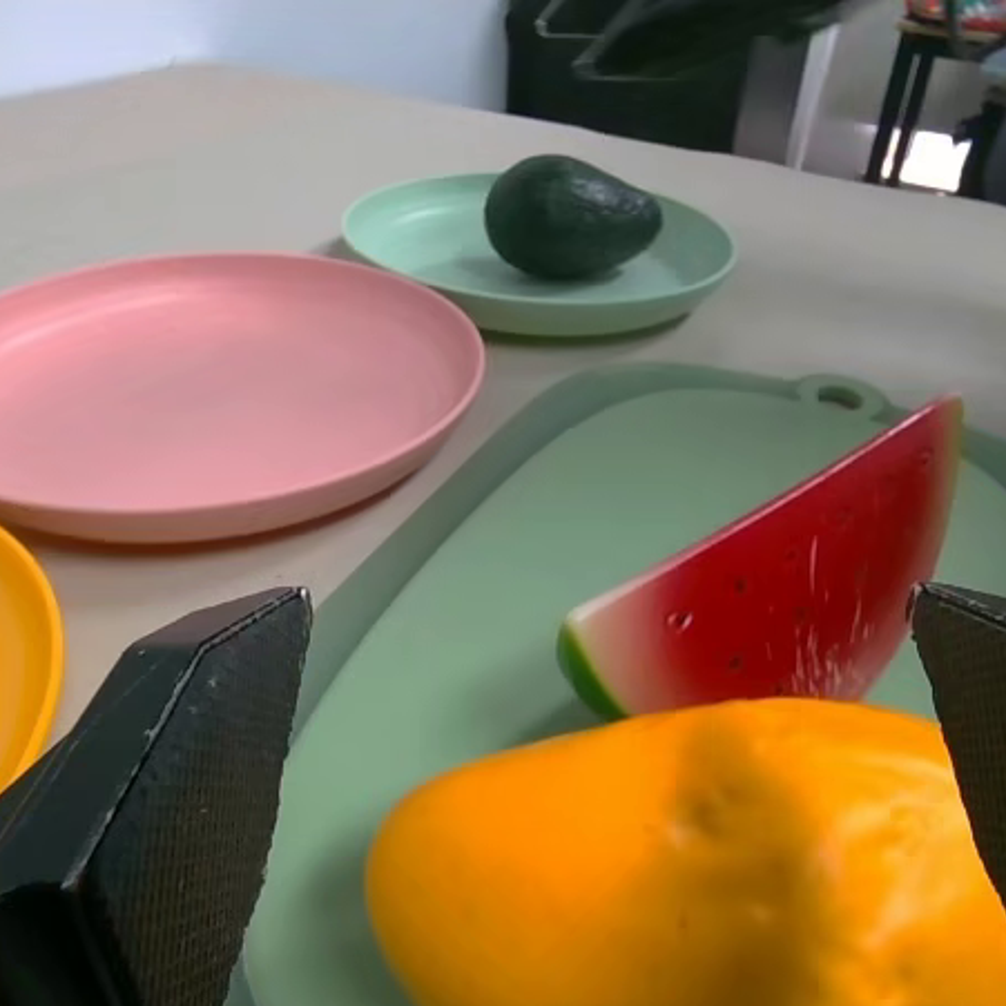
**Question:** What gripper opening do I need for the dark green avocado @ <574, 217> in inches? Round it.
**Answer:** 3 inches.

